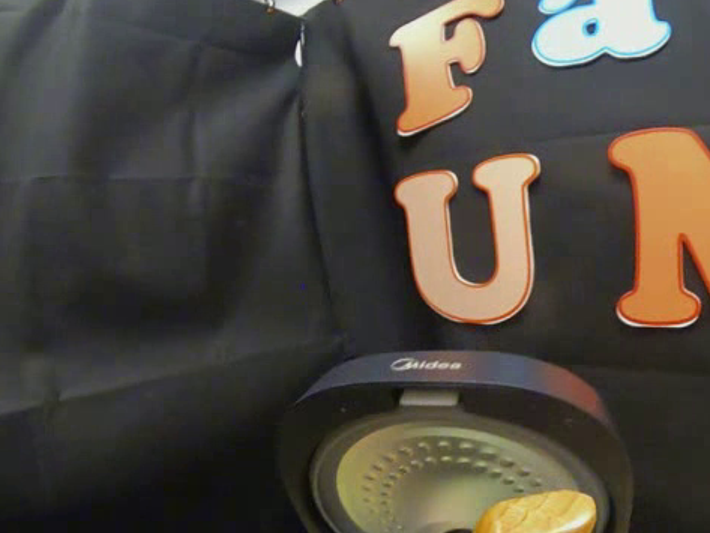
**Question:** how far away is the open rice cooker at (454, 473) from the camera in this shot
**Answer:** 247 millimetres.

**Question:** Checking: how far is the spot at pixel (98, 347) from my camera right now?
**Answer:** 702 millimetres.

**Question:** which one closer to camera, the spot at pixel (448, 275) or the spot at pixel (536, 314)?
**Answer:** The spot at pixel (536, 314).

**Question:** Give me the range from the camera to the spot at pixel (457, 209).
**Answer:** 806 millimetres.

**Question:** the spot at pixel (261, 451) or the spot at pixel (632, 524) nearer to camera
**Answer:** The spot at pixel (632, 524).

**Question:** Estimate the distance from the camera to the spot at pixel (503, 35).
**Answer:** 747 millimetres.

